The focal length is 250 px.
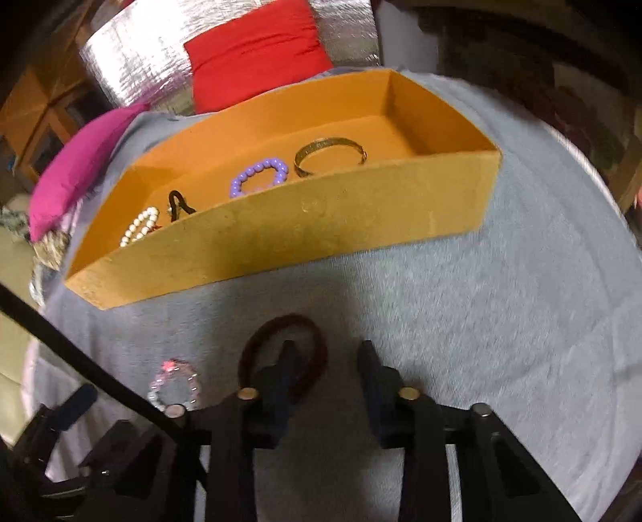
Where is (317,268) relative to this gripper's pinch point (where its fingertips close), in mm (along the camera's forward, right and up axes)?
(23, -5, 45)

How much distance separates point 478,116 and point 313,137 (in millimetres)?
201

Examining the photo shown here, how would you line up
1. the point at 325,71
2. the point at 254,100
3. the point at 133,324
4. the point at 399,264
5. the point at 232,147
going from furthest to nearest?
the point at 325,71, the point at 232,147, the point at 254,100, the point at 133,324, the point at 399,264

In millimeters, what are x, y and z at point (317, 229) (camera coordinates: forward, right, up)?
(126, -4, 28)

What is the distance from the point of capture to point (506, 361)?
10.1 cm

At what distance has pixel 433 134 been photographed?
15.8 centimetres

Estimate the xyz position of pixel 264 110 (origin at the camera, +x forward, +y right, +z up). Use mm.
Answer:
(222, -67, 193)

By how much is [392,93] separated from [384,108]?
0.075 feet

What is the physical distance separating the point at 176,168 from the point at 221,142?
0.256 feet

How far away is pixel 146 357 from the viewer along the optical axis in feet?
0.496

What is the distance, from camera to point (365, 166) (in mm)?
95

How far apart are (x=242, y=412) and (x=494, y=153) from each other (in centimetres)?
15.0

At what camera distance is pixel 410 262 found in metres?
0.142

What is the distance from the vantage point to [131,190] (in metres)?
0.246

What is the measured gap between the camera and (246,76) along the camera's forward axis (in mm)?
453

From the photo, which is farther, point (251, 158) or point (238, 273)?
point (251, 158)

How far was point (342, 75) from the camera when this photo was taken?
0.633ft

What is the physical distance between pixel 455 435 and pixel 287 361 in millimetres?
74

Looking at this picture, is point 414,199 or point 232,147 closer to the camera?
point 414,199

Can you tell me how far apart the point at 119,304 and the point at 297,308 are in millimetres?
191

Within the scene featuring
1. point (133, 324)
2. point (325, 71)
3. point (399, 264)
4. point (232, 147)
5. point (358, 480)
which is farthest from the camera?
point (325, 71)

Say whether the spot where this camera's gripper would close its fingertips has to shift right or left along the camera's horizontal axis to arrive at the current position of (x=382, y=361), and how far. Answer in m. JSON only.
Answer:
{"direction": "right", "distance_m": 0.028}

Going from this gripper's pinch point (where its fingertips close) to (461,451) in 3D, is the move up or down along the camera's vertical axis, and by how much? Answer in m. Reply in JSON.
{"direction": "down", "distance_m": 0.021}

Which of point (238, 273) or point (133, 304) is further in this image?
point (133, 304)

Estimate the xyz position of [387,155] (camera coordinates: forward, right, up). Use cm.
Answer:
(19.0, 5.5, 11.0)

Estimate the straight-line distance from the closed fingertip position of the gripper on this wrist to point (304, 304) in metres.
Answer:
0.030

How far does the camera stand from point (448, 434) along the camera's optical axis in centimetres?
6.4
